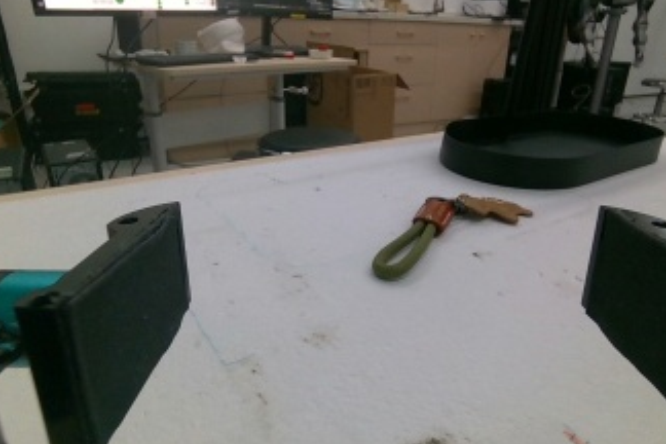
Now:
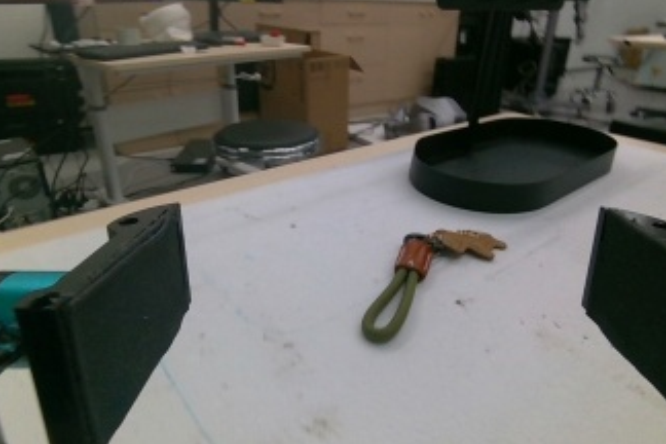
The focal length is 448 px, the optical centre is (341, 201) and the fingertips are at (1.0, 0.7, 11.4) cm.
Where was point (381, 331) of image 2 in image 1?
[390, 268]
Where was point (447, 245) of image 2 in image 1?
[469, 207]
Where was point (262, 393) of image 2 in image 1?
[265, 309]
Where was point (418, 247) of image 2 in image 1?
[438, 206]
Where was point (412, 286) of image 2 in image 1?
[427, 236]
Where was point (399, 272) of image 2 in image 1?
[417, 224]
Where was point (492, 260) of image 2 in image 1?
[516, 223]
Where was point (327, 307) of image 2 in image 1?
[341, 250]
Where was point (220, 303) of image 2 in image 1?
[238, 241]
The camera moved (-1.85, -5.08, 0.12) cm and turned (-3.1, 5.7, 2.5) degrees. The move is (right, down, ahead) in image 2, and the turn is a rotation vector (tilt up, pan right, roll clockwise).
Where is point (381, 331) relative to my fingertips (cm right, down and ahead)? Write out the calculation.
Match in image 1: (390, 268)
Lens distortion: small
Without the rotation = (390, 268) rotated by (3.1, -5.7, -2.5) degrees = (347, 242)
Disparity in y = 242 - 331 = -89 px
Pixels from centre = 242 - 201 = 41 px
Depth = (focal length · move down - pixels from centre · move ahead) / disparity = (448 · (-5.08) - 41 · 0.12) / (-89) = (-2275.84 - 4.92) / (-89) = -2280.76 / (-89) = 25.6 cm
Right of the camera = (x - centre x) · depth / focal length = (381 - 341) · 25.6 / 448 = 2.3 cm
Down from the camera = (y - centre y) · depth / focal length = (331 - 201) · 25.6 / 448 = 7.4 cm
Offset = (right, down, depth) - fingertips = (2.3, 7.4, 25.6) - (1.0, 0.7, 11.4) = (1.3, 6.7, 14.2) cm
Would the fingertips close on that exact spot? no
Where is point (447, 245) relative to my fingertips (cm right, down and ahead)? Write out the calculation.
Match in image 1: (469, 207)
Lens distortion: small
Without the rotation = (469, 207) rotated by (3.1, -5.7, -2.5) degrees = (422, 178)
Disparity in y = 178 - 245 = -67 px
Pixels from centre = 178 - 201 = -23 px
Depth = (focal length · move down - pixels from centre · move ahead) / disparity = (448 · (-5.08) - (-23) · 0.12) / (-67) = (-2275.84 - (-2.76)) / (-67) = -2273.08 / (-67) = 33.9 cm
Right of the camera = (x - centre x) · depth / focal length = (447 - 341) · 33.9 / 448 = 8.0 cm
Down from the camera = (y - centre y) · depth / focal length = (245 - 201) · 33.9 / 448 = 3.3 cm
Offset = (right, down, depth) - fingertips = (8.0, 3.3, 33.9) - (1.0, 0.7, 11.4) = (7.0, 2.6, 22.5) cm
Would the fingertips close on that exact spot? no
